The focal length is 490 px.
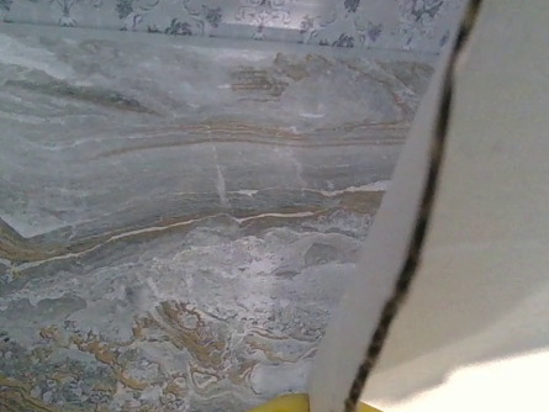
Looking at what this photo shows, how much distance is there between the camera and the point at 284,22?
32.7 cm

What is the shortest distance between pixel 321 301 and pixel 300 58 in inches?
6.54

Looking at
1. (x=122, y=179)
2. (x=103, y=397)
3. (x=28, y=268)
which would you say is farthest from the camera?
(x=122, y=179)

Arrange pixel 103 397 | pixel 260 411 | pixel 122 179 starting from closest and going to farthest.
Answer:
pixel 260 411 → pixel 103 397 → pixel 122 179

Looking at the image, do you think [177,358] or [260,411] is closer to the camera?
[260,411]

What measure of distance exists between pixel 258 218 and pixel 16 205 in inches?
3.72

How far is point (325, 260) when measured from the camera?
0.206 metres

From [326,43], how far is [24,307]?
0.264m

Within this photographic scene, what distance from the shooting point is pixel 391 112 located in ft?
0.937

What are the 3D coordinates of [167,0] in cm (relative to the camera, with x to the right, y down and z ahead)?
(-6.3, -12.0, 29.7)

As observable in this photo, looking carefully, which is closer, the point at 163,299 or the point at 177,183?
the point at 163,299

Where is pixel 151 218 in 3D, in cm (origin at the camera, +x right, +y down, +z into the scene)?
(-5.0, 0.6, 20.0)

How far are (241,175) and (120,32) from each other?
115 millimetres

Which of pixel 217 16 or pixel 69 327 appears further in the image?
pixel 217 16

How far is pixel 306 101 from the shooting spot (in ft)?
0.898

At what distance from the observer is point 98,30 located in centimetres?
27.5

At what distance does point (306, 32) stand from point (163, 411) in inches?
10.46

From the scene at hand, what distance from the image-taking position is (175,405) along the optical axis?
0.509 feet

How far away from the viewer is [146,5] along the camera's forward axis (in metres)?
0.296

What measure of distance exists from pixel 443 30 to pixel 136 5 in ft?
0.716

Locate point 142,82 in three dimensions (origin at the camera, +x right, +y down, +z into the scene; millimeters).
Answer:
(-66, -62, 252)

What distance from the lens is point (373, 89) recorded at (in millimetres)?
297

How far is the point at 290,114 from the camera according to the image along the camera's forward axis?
0.263m
